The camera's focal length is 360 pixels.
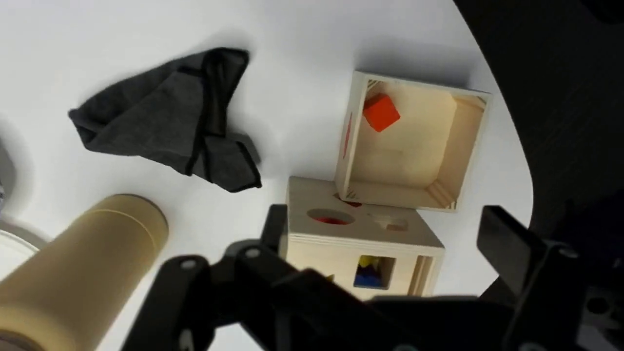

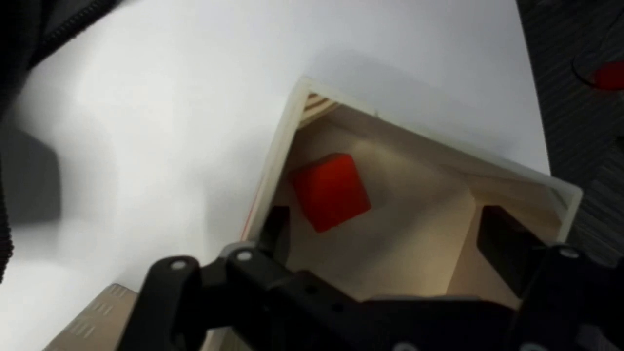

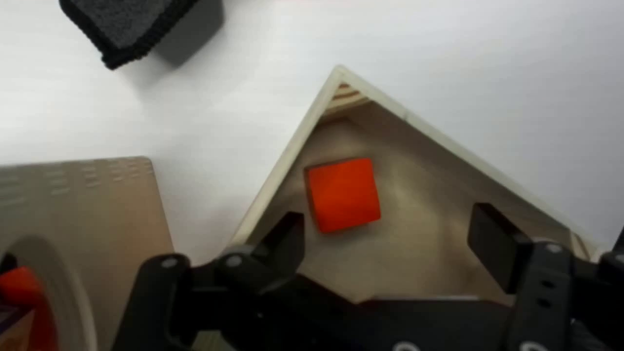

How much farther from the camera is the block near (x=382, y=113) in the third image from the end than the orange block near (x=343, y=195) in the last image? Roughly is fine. 21 cm
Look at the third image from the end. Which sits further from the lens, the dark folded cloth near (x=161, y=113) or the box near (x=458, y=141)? the box
